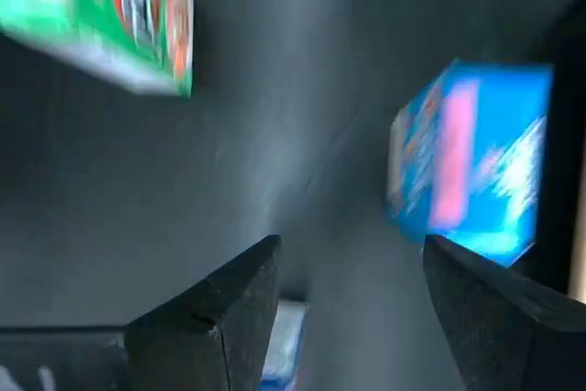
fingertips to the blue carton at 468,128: 0.070 m
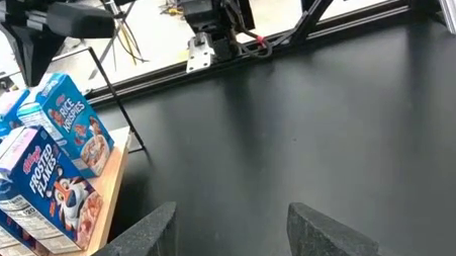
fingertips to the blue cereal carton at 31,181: 0.241 m
